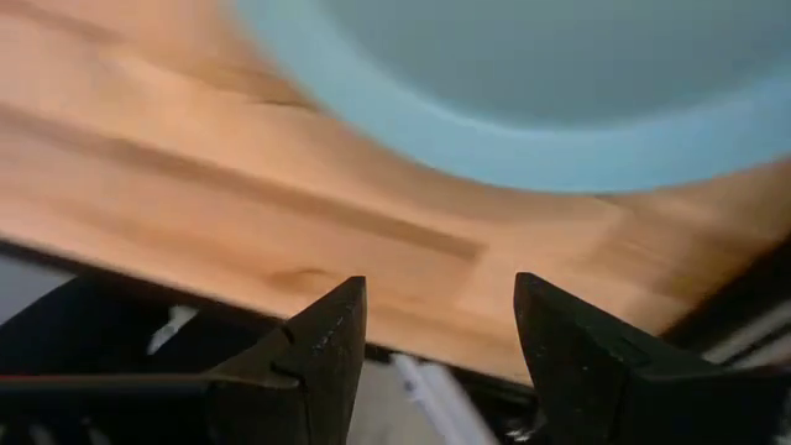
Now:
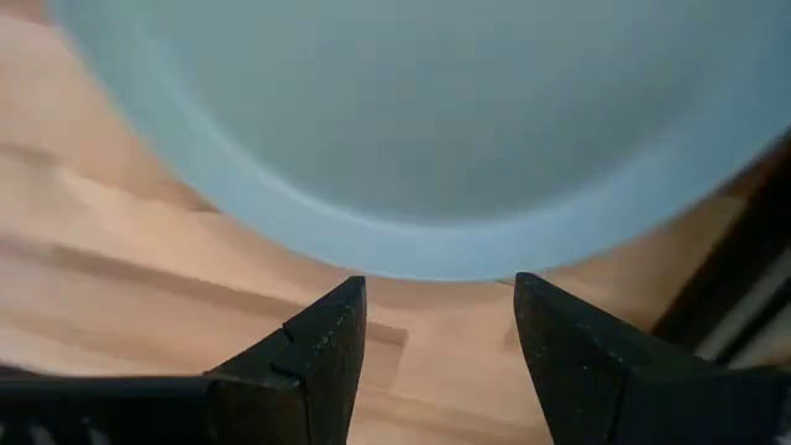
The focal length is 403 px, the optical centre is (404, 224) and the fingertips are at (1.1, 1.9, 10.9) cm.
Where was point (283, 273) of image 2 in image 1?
[362, 176]
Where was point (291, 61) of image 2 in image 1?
out of view
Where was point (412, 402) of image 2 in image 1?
[476, 316]
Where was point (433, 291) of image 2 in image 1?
[517, 203]
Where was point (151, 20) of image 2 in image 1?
out of view
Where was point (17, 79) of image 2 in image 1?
out of view
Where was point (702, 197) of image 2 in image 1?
out of view
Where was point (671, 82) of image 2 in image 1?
out of view
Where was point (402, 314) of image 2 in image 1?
[480, 226]
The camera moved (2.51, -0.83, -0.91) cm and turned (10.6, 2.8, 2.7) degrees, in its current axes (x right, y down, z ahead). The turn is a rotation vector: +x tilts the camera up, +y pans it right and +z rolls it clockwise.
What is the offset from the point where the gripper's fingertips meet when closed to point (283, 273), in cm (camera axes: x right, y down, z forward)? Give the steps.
Match in image 1: (362, 176)
Lens distortion: small
Without the rotation = (362, 176) rotated by (-10.6, -2.8, -2.7) degrees = (342, 253)
Parallax in x = 342 - 283 = 59 px
Pixels from centre = 342 - 404 = -62 px
Depth = (focal length * move right - pixels from centre * move ahead) / parallax = (403 * 2.51 - (-62) * (-0.91)) / 59 = (1011.53 - 56.42) / 59 = 955.11 / 59 = 16.2 cm
Right of the camera = (x - centre x) * depth / focal length = (283 - 404) * 16.2 / 403 = -4.9 cm
Down from the camera = (y - centre y) * depth / focal length = (273 - 224) * 16.2 / 403 = 2.0 cm
Offset = (right, down, depth) - fingertips = (-4.9, 2.0, 16.2) - (1.1, 1.9, 10.9) = (-6.0, 0.1, 5.3) cm
Is that point where the fingertips would close? no
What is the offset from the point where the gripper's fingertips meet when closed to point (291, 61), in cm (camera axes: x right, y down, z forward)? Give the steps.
Match in image 1: out of view, so can't triangulate
Estimated depth ~ 12.1 cm
Right of the camera = (x - centre x) * depth / focal length = (291 - 404) * 12.1 / 403 = -3.4 cm
Down from the camera = (y - centre y) * depth / focal length = (61 - 224) * 12.1 / 403 = -4.9 cm
Offset = (right, down, depth) - fingertips = (-3.4, -4.9, 12.1) - (1.1, 1.9, 10.9) = (-4.5, -6.8, 1.2) cm
Is that point where the fingertips would close? no
